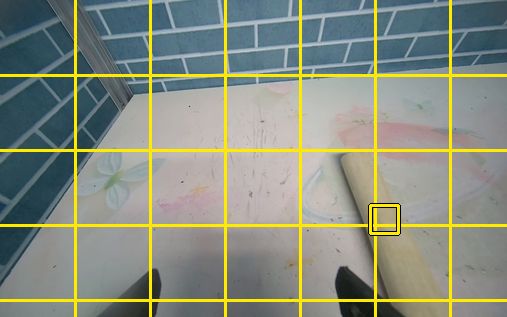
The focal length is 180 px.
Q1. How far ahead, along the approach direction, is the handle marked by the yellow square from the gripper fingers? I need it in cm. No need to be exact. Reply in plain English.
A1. 6 cm more.

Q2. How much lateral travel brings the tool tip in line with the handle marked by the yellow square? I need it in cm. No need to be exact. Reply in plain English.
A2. 12 cm right.

